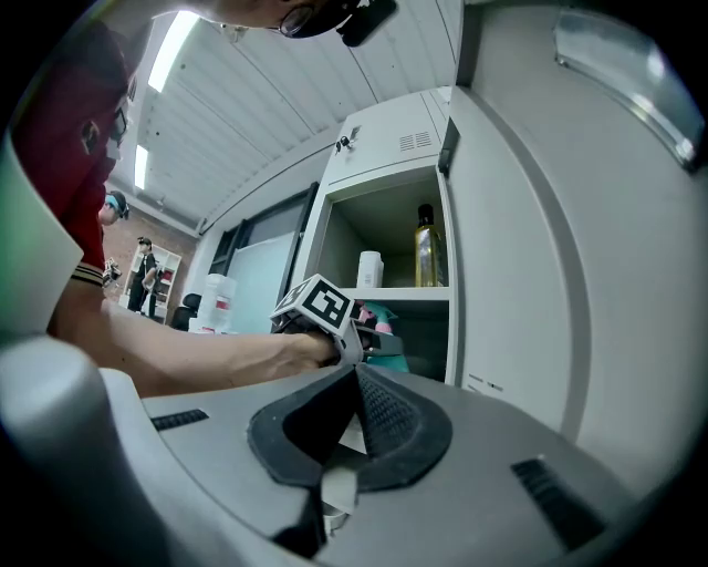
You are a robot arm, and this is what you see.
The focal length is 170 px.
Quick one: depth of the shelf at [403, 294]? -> 0.267 metres
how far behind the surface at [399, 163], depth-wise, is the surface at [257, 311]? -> 1.344 metres
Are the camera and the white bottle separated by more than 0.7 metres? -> no
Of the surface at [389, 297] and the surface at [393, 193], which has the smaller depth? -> the surface at [389, 297]
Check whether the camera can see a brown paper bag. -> no
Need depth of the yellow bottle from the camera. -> 0.305 metres
